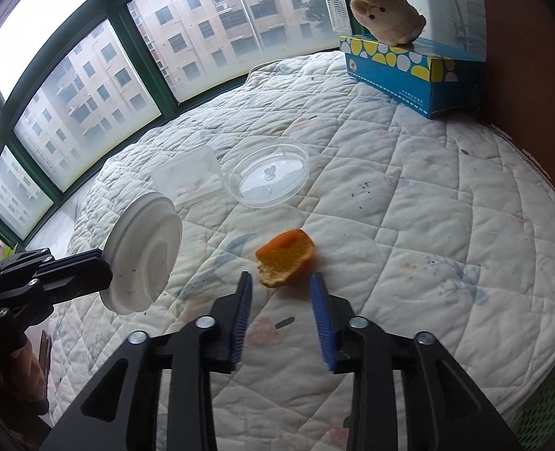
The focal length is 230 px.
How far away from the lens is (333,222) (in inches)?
7.42

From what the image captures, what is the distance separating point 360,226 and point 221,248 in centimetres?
12.6

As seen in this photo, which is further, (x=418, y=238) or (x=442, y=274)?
(x=418, y=238)

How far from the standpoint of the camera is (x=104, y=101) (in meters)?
0.46

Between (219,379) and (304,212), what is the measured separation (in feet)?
0.52

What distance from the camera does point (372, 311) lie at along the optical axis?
13.7 centimetres

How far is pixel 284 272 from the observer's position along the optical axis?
0.15 m

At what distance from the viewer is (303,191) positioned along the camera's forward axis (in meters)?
0.22

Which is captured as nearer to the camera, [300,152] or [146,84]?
[300,152]

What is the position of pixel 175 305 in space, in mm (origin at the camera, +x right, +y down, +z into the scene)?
(-95, 75, 187)

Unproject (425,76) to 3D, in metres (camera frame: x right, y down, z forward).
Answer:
(0.172, -0.173, 0.181)

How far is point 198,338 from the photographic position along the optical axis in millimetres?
69

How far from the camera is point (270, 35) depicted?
46.2cm

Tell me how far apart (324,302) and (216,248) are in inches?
5.69

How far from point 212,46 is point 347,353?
67.8 centimetres

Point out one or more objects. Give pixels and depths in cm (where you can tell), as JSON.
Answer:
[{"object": "clear rectangular box", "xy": [186, 178]}, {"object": "plush toy", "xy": [386, 11]}, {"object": "blue tissue box", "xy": [405, 74], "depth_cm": 21.3}, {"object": "clear round dish", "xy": [268, 176]}, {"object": "white quilt", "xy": [427, 204], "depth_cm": 16.7}]

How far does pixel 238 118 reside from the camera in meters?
0.38

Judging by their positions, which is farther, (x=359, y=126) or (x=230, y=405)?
(x=359, y=126)
